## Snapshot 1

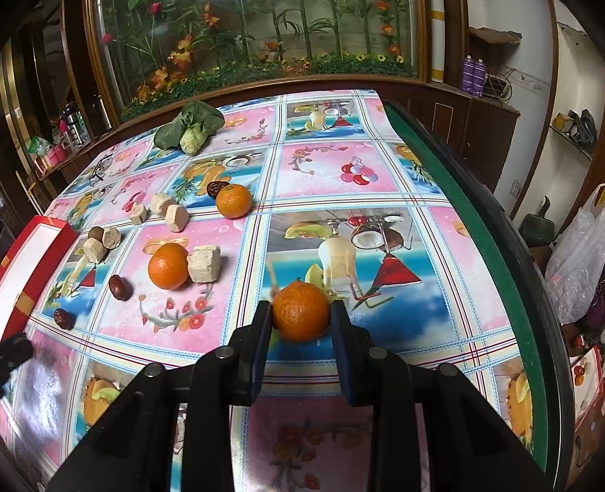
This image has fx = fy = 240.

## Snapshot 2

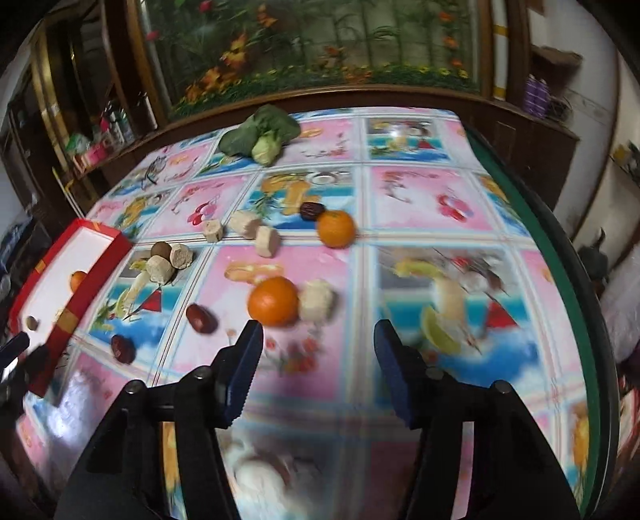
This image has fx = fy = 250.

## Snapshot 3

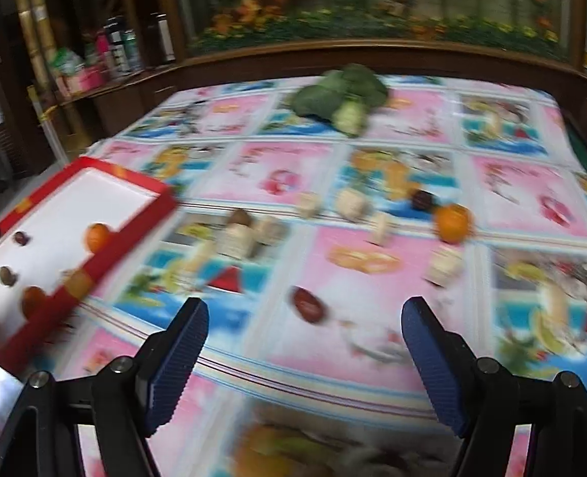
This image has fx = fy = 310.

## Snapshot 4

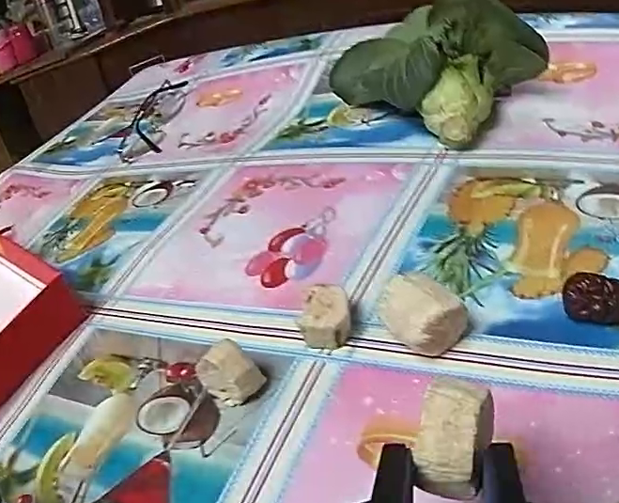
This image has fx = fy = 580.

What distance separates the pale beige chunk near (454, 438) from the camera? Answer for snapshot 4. 103 mm
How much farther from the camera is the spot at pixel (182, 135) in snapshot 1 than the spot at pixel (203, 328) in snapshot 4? 61 mm
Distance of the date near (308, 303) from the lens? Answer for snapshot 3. 191 mm
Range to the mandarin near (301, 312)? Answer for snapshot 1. 107 mm
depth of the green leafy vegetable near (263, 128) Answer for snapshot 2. 316 mm
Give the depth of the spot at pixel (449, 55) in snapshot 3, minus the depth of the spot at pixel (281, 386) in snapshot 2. 745 mm
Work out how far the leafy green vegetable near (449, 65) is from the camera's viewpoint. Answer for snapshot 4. 314 mm
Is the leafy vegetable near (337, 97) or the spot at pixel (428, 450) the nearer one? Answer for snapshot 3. the spot at pixel (428, 450)
